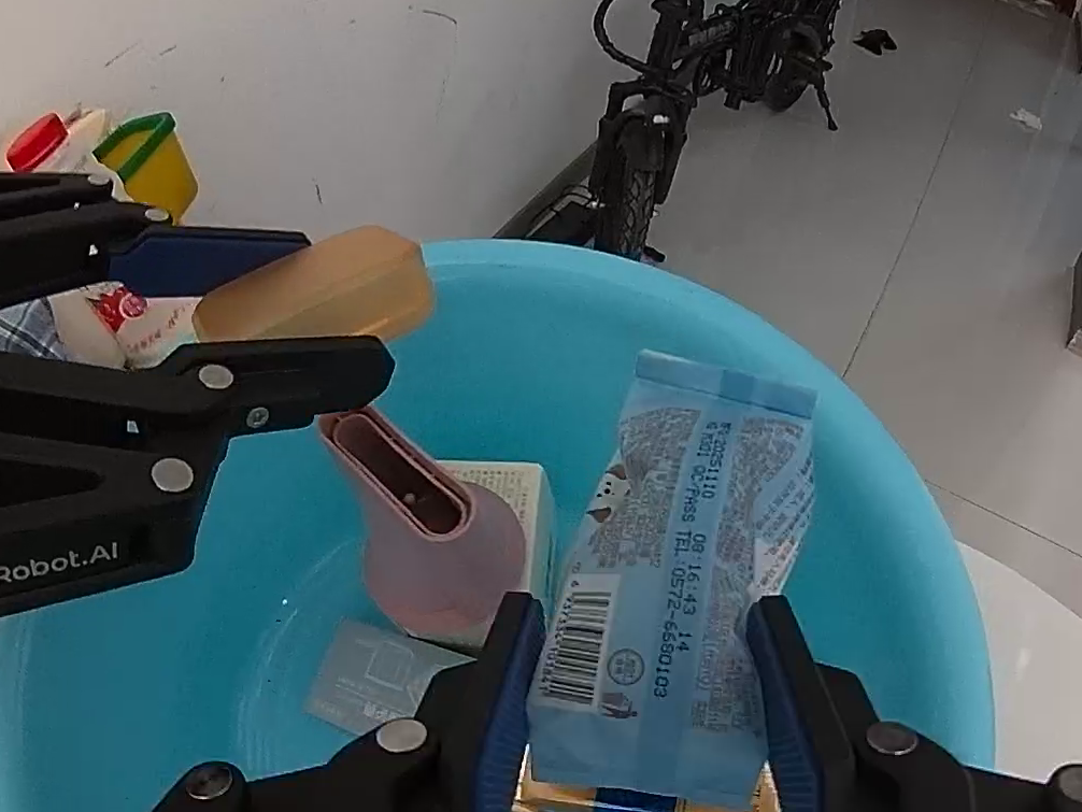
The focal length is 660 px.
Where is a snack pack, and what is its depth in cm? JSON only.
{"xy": [685, 571], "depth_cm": 10.9}
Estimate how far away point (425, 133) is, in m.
1.064
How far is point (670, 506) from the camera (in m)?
0.116
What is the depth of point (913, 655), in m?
0.152
